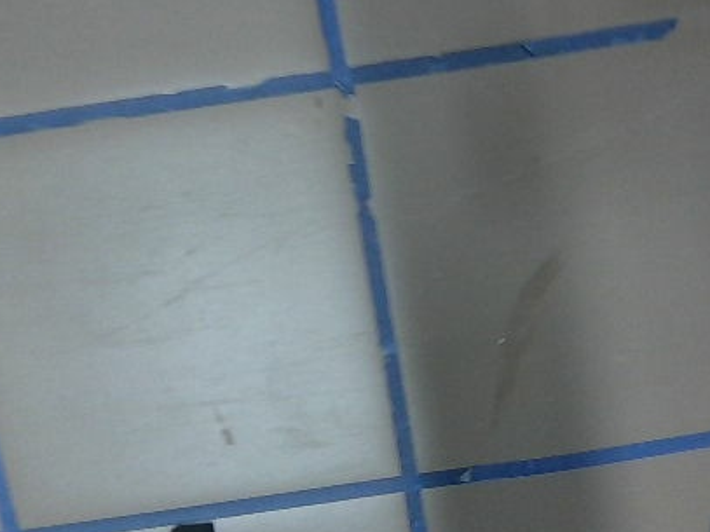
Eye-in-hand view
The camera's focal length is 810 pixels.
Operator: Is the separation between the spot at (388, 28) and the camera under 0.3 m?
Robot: no
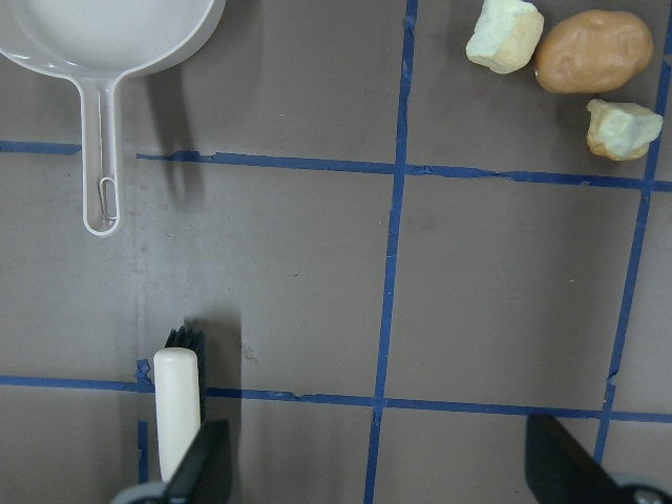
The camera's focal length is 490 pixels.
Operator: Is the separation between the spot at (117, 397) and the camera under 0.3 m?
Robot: no
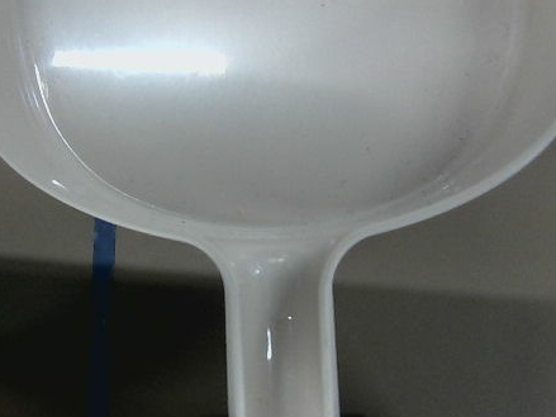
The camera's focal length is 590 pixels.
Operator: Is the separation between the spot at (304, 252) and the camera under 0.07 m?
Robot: no
